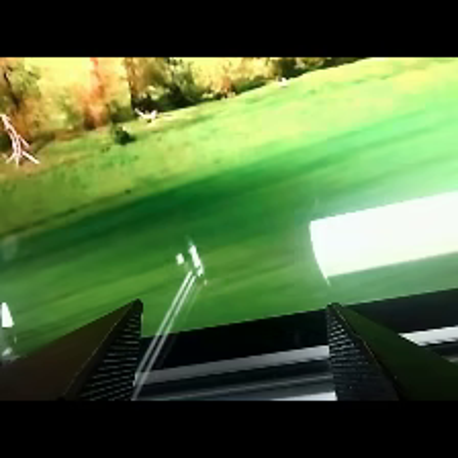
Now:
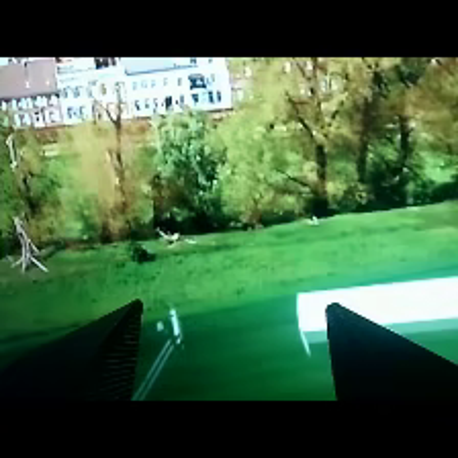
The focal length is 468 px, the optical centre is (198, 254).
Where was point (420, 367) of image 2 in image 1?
on the gripper
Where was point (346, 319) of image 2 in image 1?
on the gripper
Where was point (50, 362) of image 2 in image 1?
on the gripper
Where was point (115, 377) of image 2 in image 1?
on the gripper
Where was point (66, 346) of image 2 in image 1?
on the gripper
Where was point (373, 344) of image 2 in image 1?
on the gripper
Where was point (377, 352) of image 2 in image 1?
on the gripper
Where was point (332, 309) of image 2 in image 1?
on the gripper
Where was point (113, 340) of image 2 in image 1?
on the gripper
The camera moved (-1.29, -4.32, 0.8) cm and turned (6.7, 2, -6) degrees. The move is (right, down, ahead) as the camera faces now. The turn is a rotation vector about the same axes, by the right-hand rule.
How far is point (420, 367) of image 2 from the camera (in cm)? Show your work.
Same point in image 1: it moves with the camera, so can't triangulate
Estimated depth ≈ 11.0 cm
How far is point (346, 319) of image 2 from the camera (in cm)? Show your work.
Same point in image 1: it moves with the camera, so can't triangulate
Estimated depth ≈ 14.6 cm
